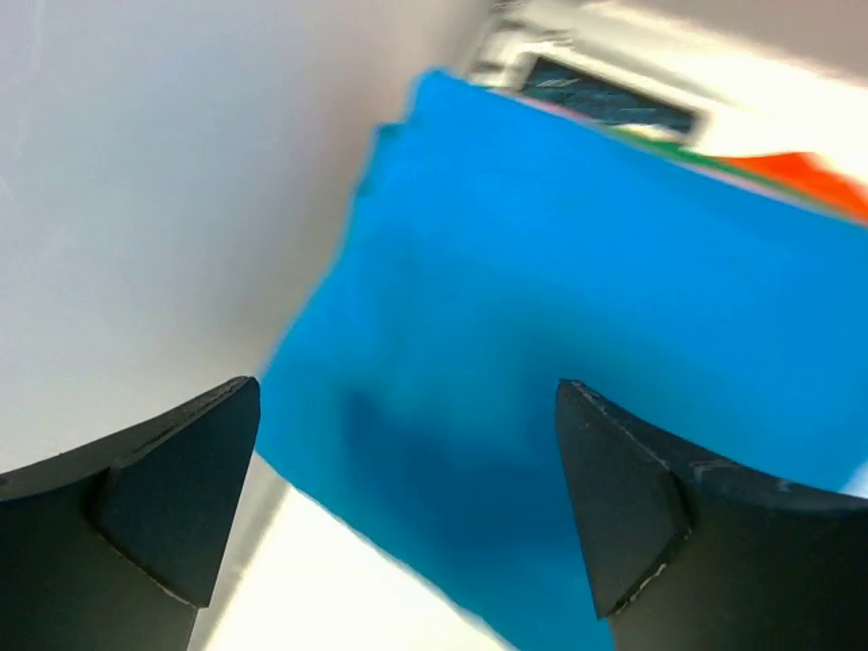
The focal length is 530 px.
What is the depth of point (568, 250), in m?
0.220
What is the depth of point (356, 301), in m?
0.249
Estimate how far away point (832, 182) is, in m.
0.264
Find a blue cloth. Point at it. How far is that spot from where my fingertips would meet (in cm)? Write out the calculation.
Where the fingertips would meet: pixel (404, 390), depth: about 14.9 cm
Blue cloth: pixel (522, 251), depth: about 22.6 cm
Ahead = object depth - fingertip depth = 22.6 - 14.9 = 7.7 cm
Right of the fingertips: about 4.7 cm
Down from the fingertips: about -5.0 cm
Straight-line distance = sqrt(ahead^2 + right^2 + down^2) = sqrt(7.7^2 + 4.7^2 + (-5.0)^2) = 10.3 cm
